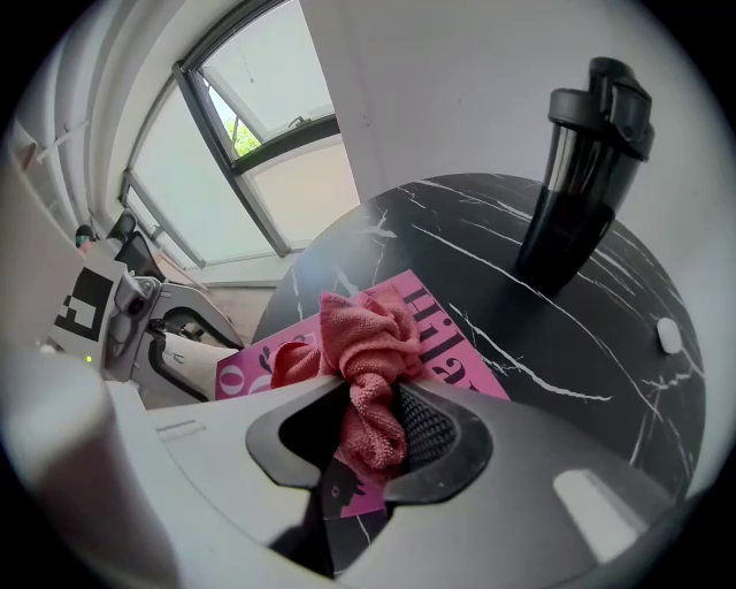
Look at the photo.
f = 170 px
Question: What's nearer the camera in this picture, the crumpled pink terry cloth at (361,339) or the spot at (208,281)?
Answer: The crumpled pink terry cloth at (361,339)

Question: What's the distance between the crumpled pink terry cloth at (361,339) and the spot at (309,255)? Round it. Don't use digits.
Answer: Twenty-three centimetres

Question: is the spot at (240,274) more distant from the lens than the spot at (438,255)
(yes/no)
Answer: Yes

